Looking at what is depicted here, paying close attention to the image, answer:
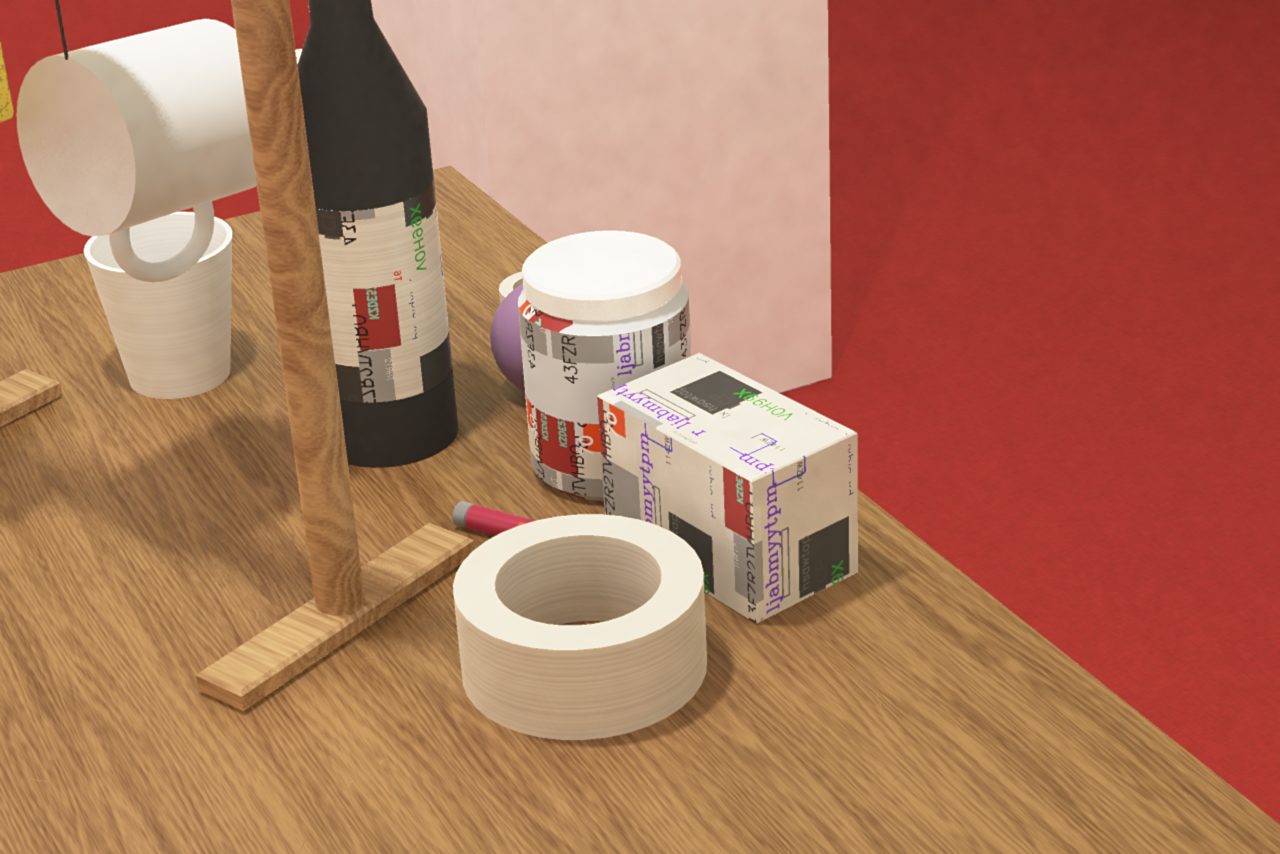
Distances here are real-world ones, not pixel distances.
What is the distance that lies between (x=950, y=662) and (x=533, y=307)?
0.922 ft

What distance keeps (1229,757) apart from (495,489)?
1.07m

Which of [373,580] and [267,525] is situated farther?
[267,525]

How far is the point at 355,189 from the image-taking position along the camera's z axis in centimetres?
117.1

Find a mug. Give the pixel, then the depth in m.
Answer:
(139, 136), 1.060 m

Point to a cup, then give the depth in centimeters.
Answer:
(170,315), 129.8 centimeters

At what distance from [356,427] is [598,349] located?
0.522 feet

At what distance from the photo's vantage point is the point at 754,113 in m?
2.53

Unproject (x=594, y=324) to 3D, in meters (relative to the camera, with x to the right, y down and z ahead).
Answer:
(-0.023, -0.051, 1.155)

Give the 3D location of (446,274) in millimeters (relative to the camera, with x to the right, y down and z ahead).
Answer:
(-122, -96, 1461)

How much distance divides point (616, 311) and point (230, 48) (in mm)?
226

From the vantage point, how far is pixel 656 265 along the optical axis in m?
1.18

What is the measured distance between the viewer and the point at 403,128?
1.17 metres

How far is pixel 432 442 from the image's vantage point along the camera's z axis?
4.113 ft

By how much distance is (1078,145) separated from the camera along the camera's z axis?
332.9 centimetres

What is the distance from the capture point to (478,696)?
3.427 feet

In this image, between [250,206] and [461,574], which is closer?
[461,574]

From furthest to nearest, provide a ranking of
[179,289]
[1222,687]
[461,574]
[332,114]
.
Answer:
1. [1222,687]
2. [179,289]
3. [332,114]
4. [461,574]

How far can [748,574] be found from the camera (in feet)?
3.57
